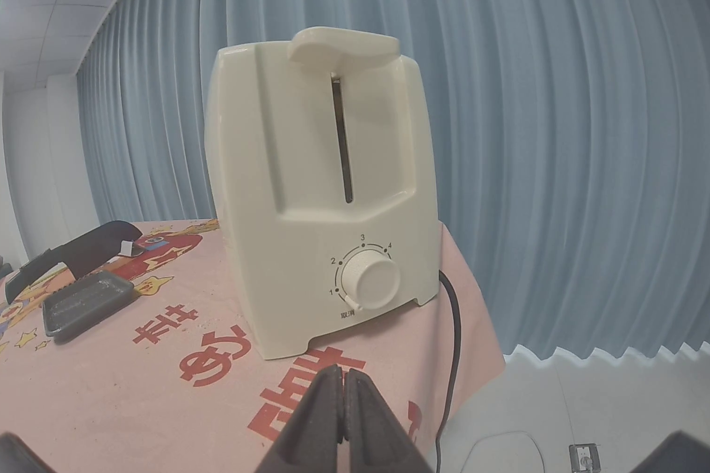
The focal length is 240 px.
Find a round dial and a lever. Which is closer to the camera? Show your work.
Round dial: pixel (362, 276), depth ≈ 11.9 cm
Lever: pixel (344, 47), depth ≈ 9.4 cm
Compare the depths: 9.4 < 11.9
Closer: lever
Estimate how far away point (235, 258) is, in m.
0.112
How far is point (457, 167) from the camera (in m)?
0.815
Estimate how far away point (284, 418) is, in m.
0.089
